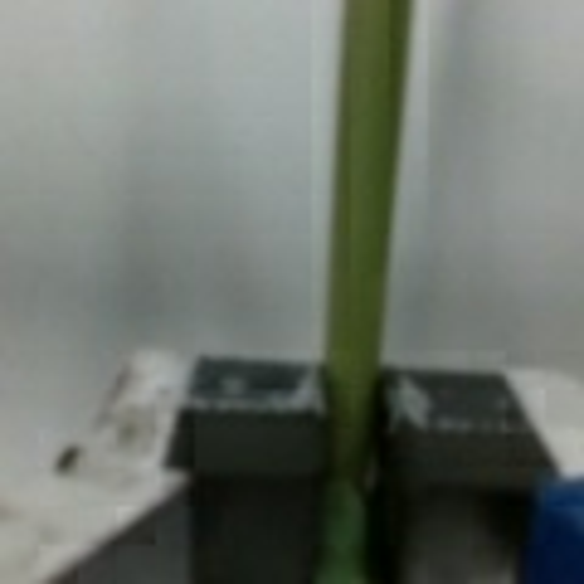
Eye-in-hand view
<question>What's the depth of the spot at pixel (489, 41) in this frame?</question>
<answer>123 mm</answer>
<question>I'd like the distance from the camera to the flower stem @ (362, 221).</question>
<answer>68 mm</answer>
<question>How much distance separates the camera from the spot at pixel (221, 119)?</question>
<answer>125 mm</answer>
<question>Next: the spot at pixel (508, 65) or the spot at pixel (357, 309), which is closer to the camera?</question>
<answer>The spot at pixel (357, 309)</answer>
